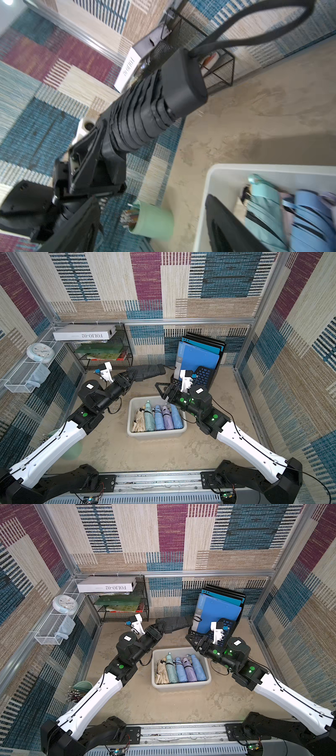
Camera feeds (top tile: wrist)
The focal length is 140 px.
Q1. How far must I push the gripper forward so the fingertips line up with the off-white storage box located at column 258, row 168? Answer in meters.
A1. Roughly 0.135 meters.

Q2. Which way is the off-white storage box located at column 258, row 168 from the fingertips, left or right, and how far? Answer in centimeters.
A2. Right: 19.1 centimeters.

